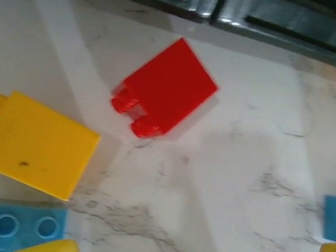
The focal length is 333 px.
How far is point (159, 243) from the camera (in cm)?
18.8
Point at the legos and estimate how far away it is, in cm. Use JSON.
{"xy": [165, 90], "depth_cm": 15.6}
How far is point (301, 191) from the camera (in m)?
0.23
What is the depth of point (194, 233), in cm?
19.7
